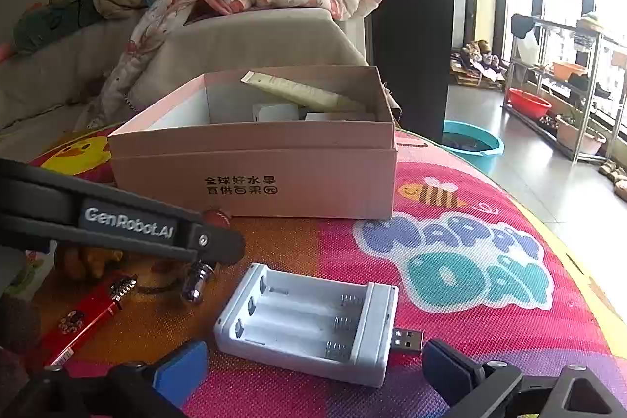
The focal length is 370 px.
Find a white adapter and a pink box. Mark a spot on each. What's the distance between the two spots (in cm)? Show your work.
White adapter: at (318, 326), depth: about 16.5 cm
Pink box: at (198, 151), depth: about 22.3 cm
Difference across the image: about 12.6 cm
Depth difference = 22.3 - 16.5 = 5.8 cm
Total distance = sqrt(difference across the image^2 + depth difference^2) = sqrt(12.6^2 + 5.8^2) = 13.9 cm
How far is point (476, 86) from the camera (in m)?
2.743
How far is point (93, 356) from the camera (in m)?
0.163
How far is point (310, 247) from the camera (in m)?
0.226
